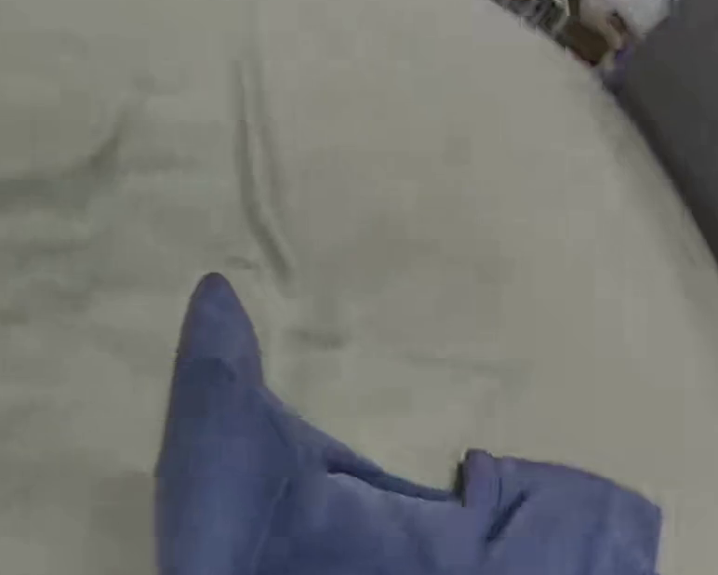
What's the depth to pixel (x=244, y=178), in cm?
36.3
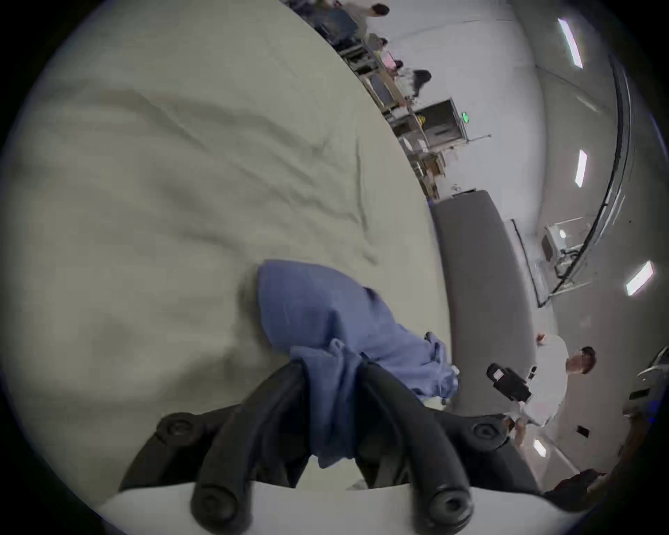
What's the depth to pixel (x=483, y=233), in cm?
105.9
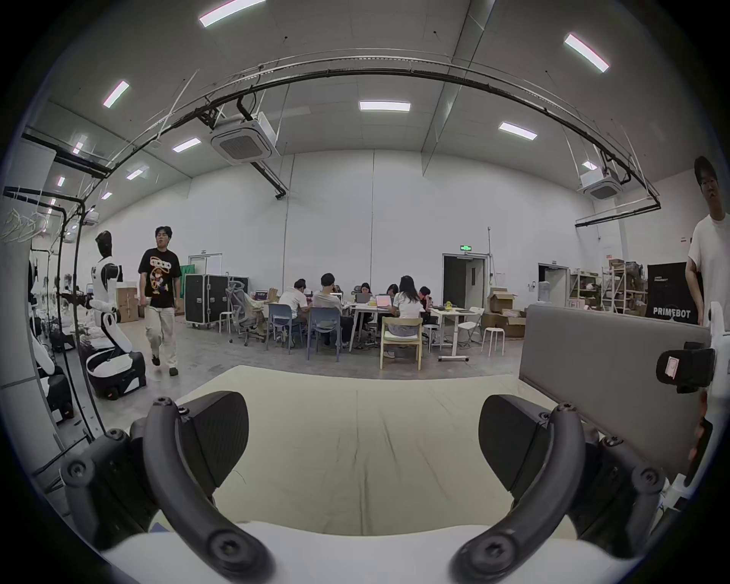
What's the depth to pixel (x=250, y=398), in cm?
94.5
